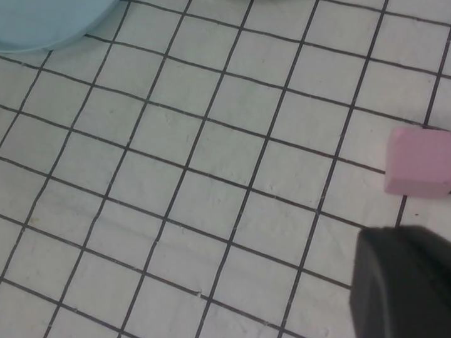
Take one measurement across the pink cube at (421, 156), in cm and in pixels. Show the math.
Actual size ≈ 4.4 cm
Edge pixels: (419, 197), (423, 129)
Apparent size = √((423 - 419)² + (197 - 129)²) = 68 px
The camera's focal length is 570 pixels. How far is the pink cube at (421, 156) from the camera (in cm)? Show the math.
Distance from the camera = focal length × actual size / apparent size = 570 × 4.4 / 68 = 36.9 cm
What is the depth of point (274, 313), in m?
0.36
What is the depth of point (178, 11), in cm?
45.7
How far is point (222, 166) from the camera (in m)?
0.40
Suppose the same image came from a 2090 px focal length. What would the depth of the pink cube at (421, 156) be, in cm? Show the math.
Distance from the camera = focal length × actual size / apparent size = 2090 × 4.4 / 68 = 135.2 cm
